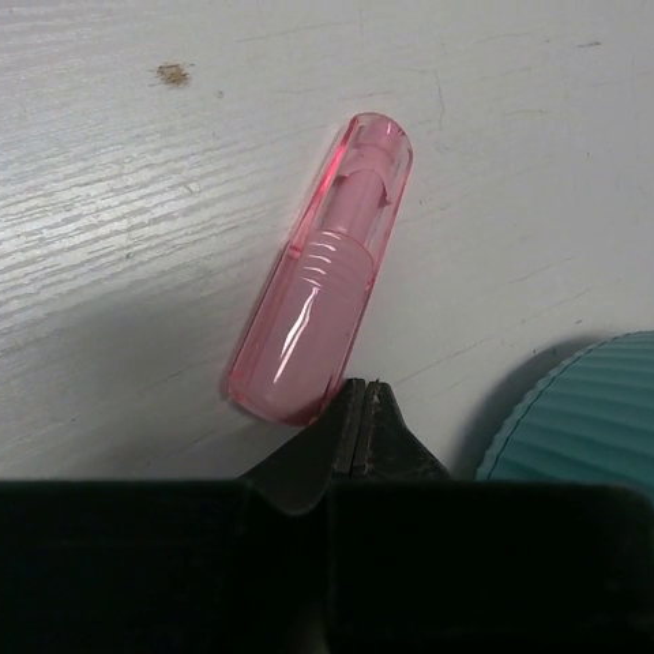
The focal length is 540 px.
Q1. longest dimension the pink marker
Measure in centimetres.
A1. 8.8 cm

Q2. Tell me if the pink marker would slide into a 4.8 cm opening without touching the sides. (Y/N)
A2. Y

